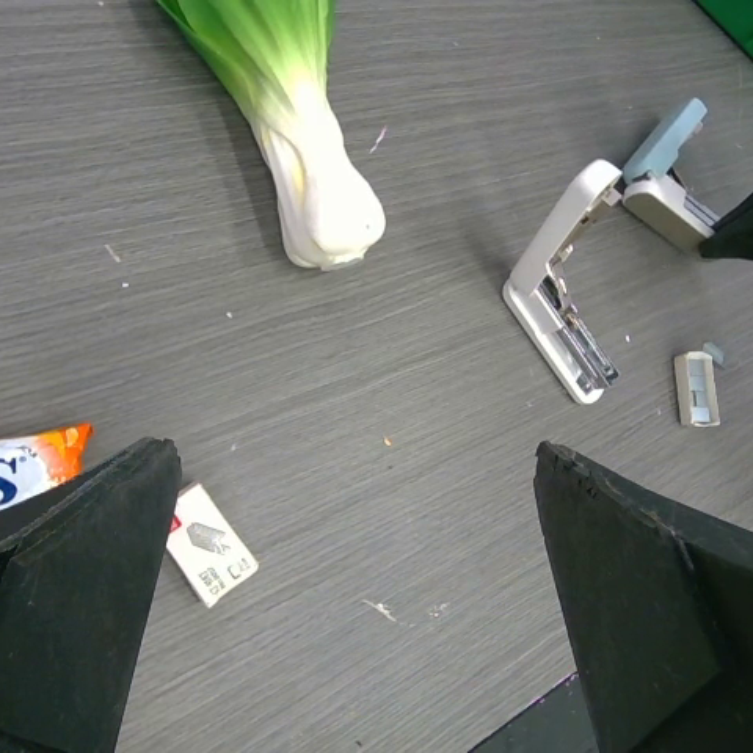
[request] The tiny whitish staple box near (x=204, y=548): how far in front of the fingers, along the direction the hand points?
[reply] 1.9 in.
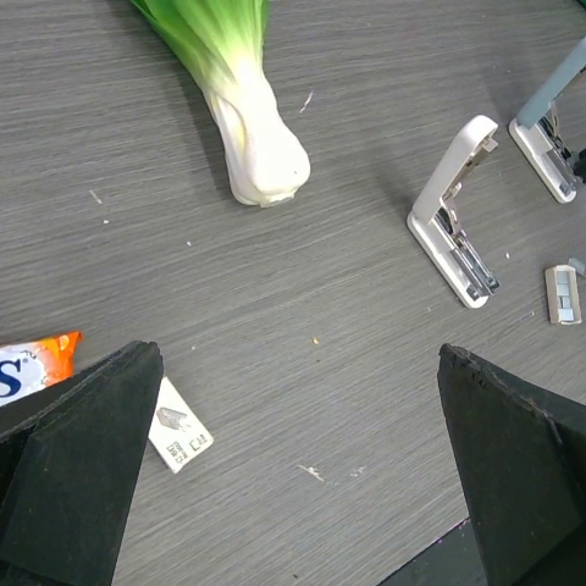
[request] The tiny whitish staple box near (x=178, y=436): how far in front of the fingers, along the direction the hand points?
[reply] 1.7 in.
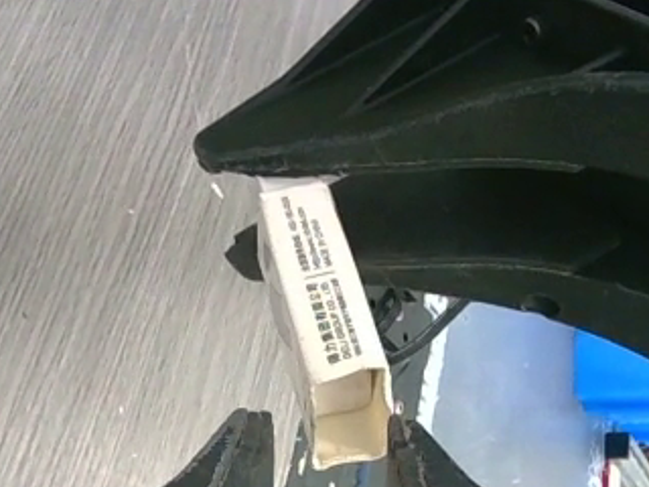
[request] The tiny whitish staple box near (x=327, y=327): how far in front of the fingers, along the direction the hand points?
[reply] 0.6 in.
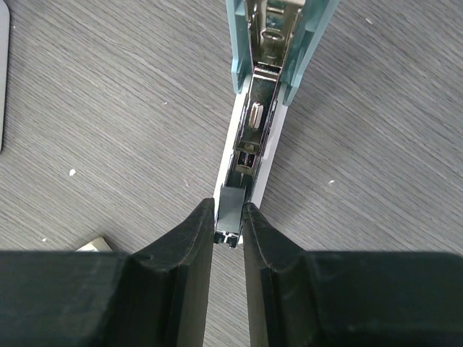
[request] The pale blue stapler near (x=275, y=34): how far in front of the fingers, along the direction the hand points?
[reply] 0.4 in.
